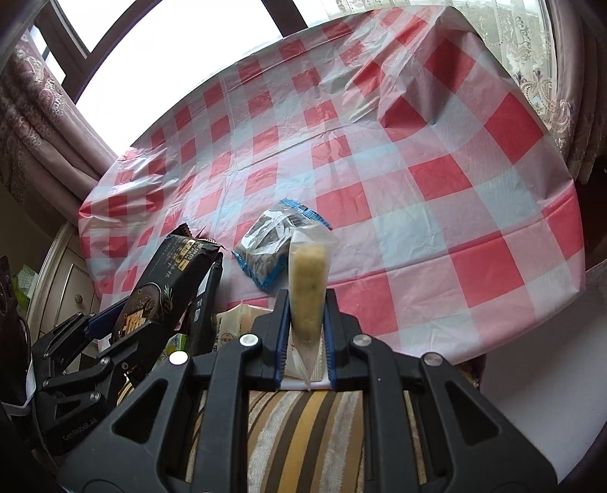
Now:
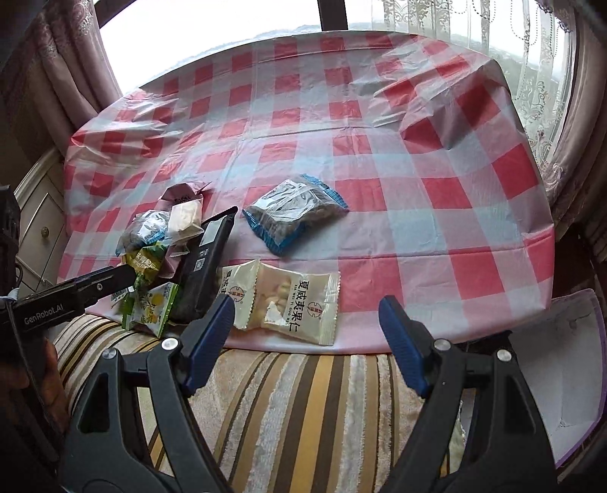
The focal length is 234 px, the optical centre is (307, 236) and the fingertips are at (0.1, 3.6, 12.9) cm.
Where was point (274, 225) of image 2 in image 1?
[256, 264]
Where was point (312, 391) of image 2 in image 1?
[297, 430]
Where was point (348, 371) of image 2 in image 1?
[336, 408]
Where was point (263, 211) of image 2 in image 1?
[246, 250]
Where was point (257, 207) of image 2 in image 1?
[241, 247]
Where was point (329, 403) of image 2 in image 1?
[312, 442]
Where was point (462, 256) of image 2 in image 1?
[466, 252]
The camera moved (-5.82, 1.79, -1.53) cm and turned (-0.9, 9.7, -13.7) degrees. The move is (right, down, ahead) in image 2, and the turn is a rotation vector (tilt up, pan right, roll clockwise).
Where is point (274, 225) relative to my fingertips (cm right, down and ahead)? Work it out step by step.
In image 1: (256, 264)
Lens distortion: small
With the camera's turn undone = (256, 264) rotated by (0.9, -9.7, 13.7) degrees = (208, 243)
Disparity in x = 208 − 274 = -66 px
Pixels from centre = 208 − 307 = -99 px
Depth = (focal length × move right − pixels from centre × move ahead) ÷ disparity = (234 × (-5.82) − (-99) × (-1.53)) ÷ (-66) = (-1361.88 − 151.47) ÷ (-66) = -1513.35 ÷ (-66) = 22.9 cm
Right of the camera = (x − centre x) × depth ÷ focal length = (274 − 307) × 22.9 ÷ 234 = -3.2 cm
Down from the camera = (y − centre y) × depth ÷ focal length = (225 − 236) × 22.9 ÷ 234 = -1.1 cm
Offset = (right, down, depth) − fingertips = (-3.2, -1.1, 22.9) − (0.1, 3.6, 12.9) = (-3.3, -4.7, 10.0) cm
Between the fingers? no
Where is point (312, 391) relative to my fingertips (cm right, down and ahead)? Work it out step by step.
In image 1: (297, 430)
Lens distortion: too large to triangulate
Depth by eye ≈ 11.8 cm
Right of the camera ≈ 0.3 cm
Down from the camera ≈ 9.3 cm
Offset = (right, down, depth) − fingertips = (0.3, 9.3, 11.8) − (0.1, 3.6, 12.9) = (0.2, 5.7, -1.1) cm
Between the fingers? no
